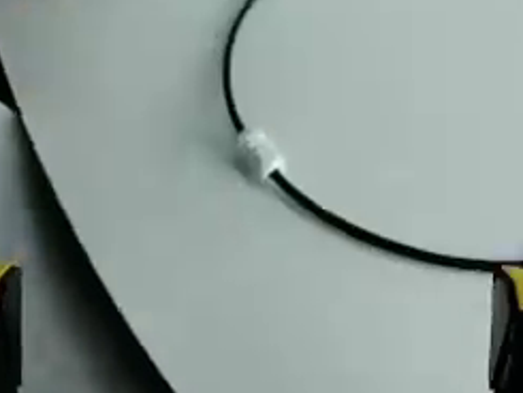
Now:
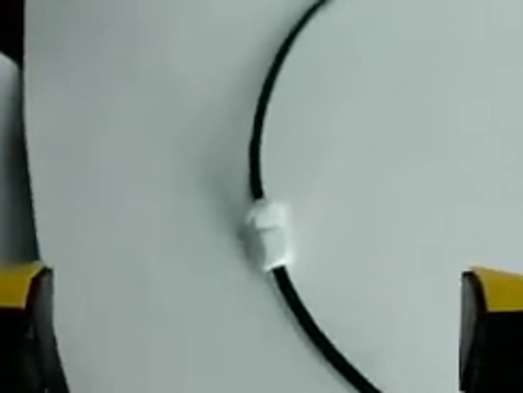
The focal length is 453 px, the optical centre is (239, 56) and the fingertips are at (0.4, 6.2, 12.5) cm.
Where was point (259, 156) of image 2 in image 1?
[234, 104]
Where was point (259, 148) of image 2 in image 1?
[232, 98]
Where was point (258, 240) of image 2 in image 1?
[252, 159]
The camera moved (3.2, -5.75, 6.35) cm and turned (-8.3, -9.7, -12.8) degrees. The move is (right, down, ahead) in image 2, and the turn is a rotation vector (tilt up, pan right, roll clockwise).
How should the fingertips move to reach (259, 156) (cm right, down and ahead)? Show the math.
Same point in image 1: (234, 104)
Lens distortion: small
Corrected for the turn = (234, 104) rotated by (8.3, 9.7, 12.8) degrees = (307, 45)
Shift in y = 45 - 156 = -111 px
Pixels from centre = 45 - 56 = -11 px
Depth = (focal length * move down - pixels from centre * move ahead) / shift = (453 * (-5.75) - (-11) * 6.35) / (-111) = (-2604.75 - (-69.85)) / (-111) = -2534.9 / (-111) = 22.8 cm
Right of the camera = (x - centre x) * depth / focal length = (259 - 239) * 22.8 / 453 = 1.0 cm
Down from the camera = (y - centre y) * depth / focal length = (156 - 56) * 22.8 / 453 = 5.0 cm
From the fingertips = (right, down, depth) - fingertips = (1.0, 5.0, 22.8) - (0.4, 6.2, 12.5) = (0.6, -1.2, 10.3) cm
Between the fingers? no
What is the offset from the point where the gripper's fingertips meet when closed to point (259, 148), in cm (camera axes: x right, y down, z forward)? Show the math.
Same point in image 1: (232, 98)
Lens distortion: small
Corrected for the turn = (232, 98) rotated by (8.3, 9.7, 12.8) degrees = (307, 39)
Shift in y = 39 - 148 = -109 px
Pixels from centre = 39 - 56 = -17 px
Depth = (focal length * move down - pixels from centre * move ahead) / shift = (453 * (-5.75) - (-17) * 6.35) / (-109) = (-2604.75 - (-107.95)) / (-109) = -2496.8 / (-109) = 22.9 cm
Right of the camera = (x - centre x) * depth / focal length = (259 - 239) * 22.9 / 453 = 1.0 cm
Down from the camera = (y - centre y) * depth / focal length = (148 - 56) * 22.9 / 453 = 4.7 cm
From the fingertips = (right, down, depth) - fingertips = (1.0, 4.7, 22.9) - (0.4, 6.2, 12.5) = (0.6, -1.5, 10.4) cm
Between the fingers? no
